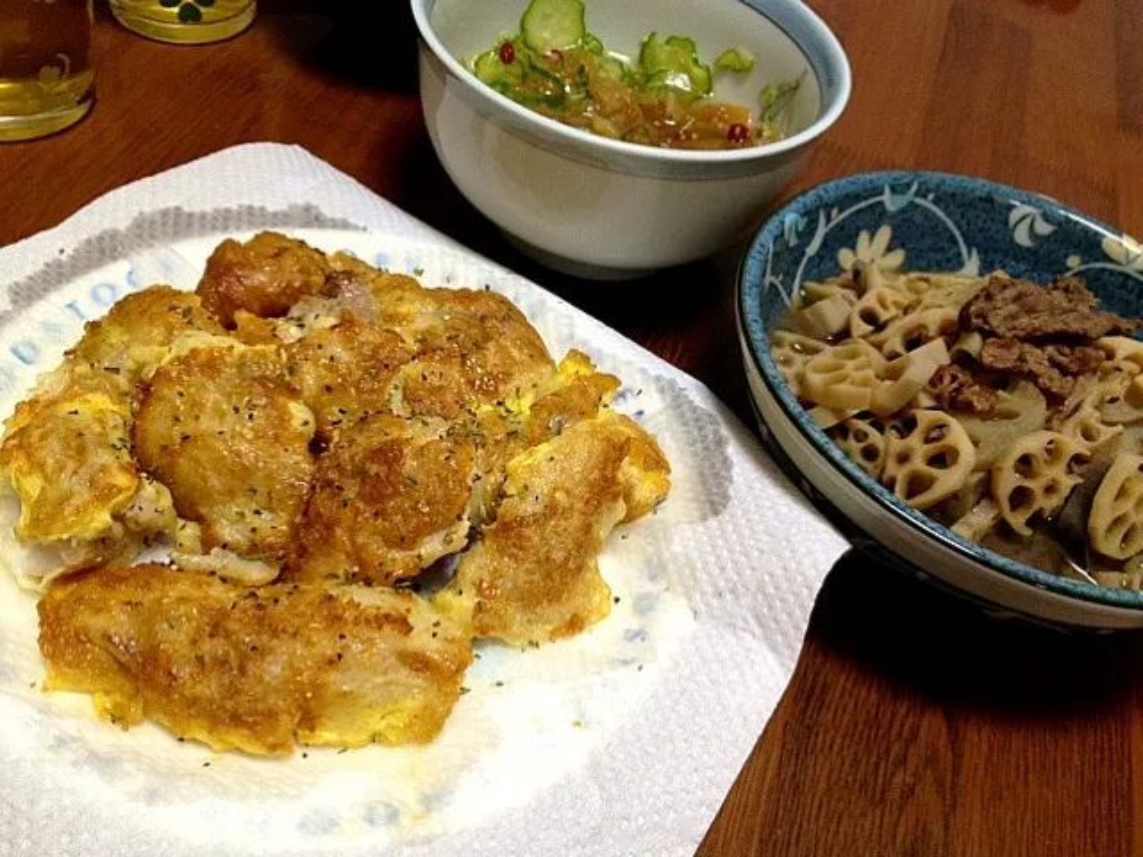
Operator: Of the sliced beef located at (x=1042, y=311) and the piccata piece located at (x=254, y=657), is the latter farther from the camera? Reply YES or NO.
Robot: NO
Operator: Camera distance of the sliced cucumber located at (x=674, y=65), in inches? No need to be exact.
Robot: roughly 21 inches
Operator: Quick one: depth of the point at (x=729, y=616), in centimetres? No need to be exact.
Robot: roughly 41 centimetres
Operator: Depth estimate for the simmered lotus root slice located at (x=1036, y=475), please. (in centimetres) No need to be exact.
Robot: roughly 46 centimetres
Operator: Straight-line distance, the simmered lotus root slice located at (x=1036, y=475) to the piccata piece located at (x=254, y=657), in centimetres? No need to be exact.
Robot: roughly 23 centimetres
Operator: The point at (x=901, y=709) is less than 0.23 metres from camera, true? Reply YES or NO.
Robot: NO
